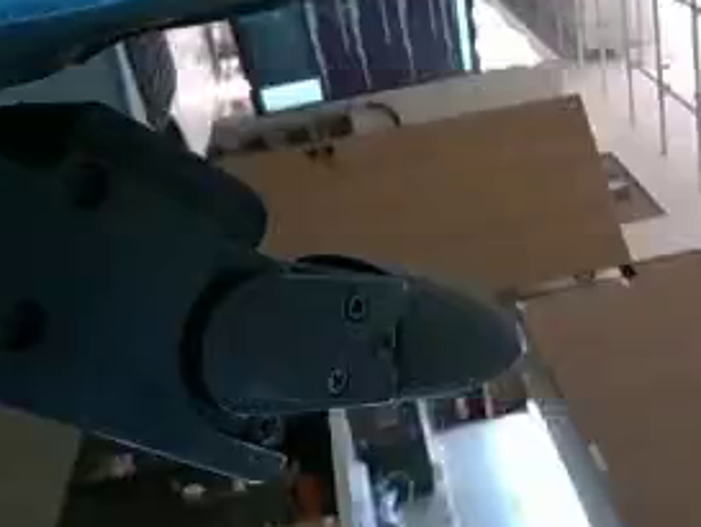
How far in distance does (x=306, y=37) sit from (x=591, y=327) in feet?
6.387

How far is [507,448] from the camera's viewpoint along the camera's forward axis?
2.819m

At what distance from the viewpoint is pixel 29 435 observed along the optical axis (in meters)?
2.466

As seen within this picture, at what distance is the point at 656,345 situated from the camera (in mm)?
2913

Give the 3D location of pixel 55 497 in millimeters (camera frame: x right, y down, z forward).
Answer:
(-686, 545, 2555)

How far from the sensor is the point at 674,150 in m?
4.433

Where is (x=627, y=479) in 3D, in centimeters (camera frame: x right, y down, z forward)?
(68.5, 53.0, 247.4)

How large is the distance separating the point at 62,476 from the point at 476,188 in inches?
56.94

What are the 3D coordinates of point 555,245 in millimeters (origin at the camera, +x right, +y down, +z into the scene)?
(640, -56, 3093)

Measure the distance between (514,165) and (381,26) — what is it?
6.470 ft

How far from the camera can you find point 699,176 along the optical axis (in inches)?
165.63

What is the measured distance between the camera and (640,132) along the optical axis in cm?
461.5

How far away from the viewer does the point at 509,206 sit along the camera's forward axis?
3160mm

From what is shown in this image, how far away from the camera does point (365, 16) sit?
1.299 m

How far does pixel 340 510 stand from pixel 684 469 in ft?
2.791

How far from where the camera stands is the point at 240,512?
242.8 cm
